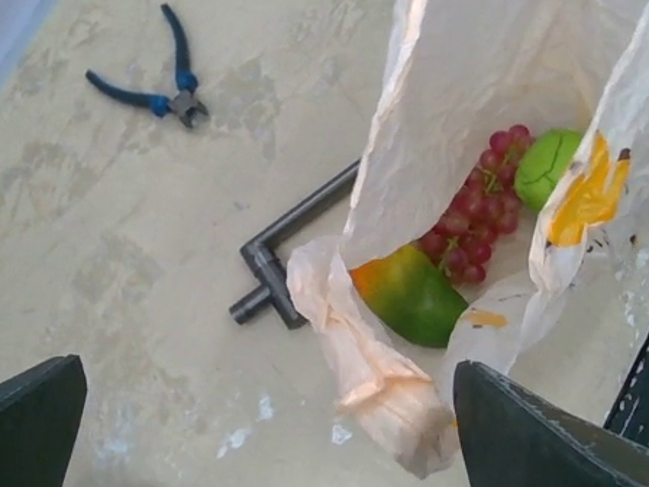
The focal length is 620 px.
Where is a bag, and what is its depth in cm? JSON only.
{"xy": [564, 23], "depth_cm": 38.7}
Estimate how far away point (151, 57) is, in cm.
66.5
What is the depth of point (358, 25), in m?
0.62
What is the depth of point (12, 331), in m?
0.62
